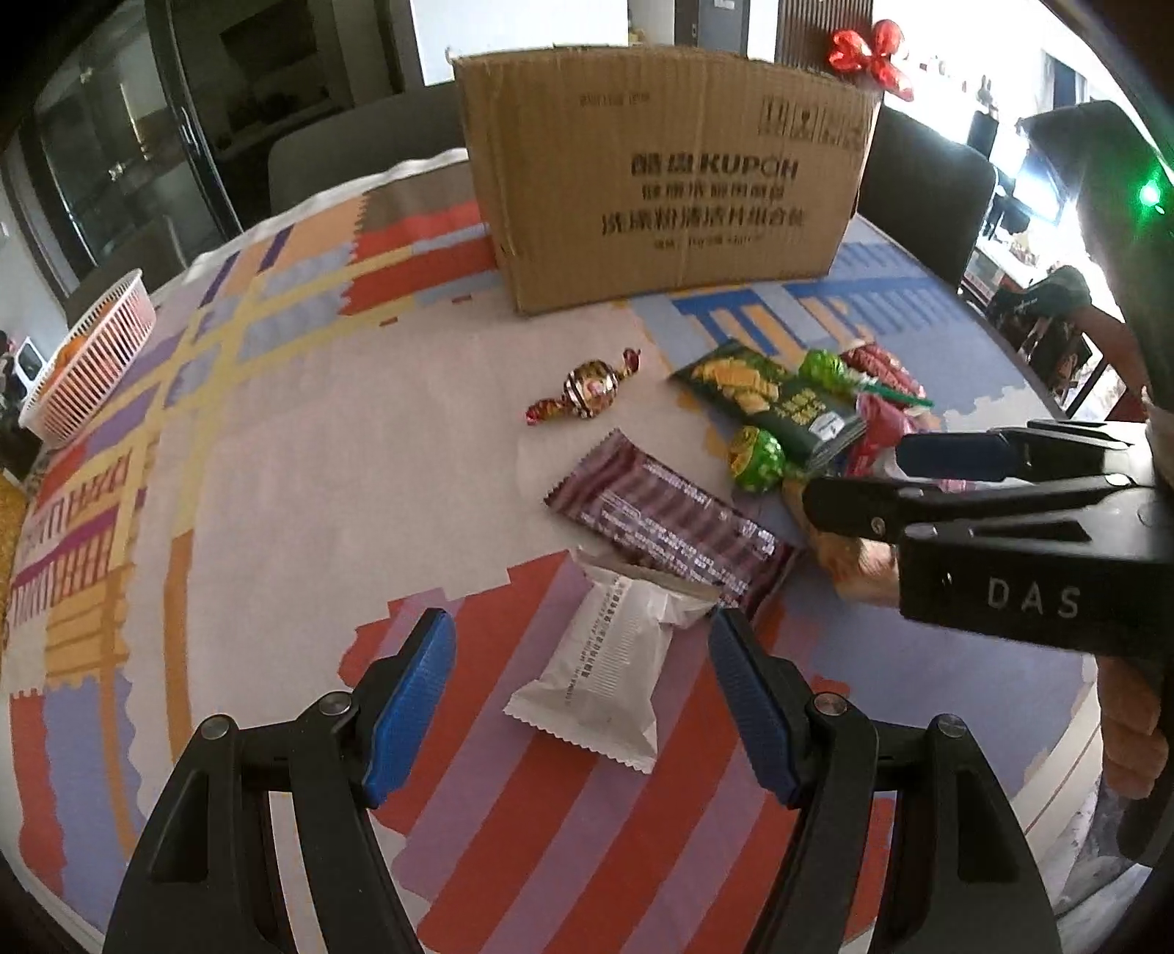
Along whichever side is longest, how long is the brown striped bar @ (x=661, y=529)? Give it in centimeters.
9.0 cm
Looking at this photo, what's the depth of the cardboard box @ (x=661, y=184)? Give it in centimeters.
18.5 cm
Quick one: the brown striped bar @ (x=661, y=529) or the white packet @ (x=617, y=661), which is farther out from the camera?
The brown striped bar
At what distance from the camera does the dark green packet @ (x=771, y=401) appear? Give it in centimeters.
18.5 cm
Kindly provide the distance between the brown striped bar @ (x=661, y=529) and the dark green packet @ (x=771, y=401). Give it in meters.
0.079 m
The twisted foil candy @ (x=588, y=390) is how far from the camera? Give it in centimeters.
19.4 cm
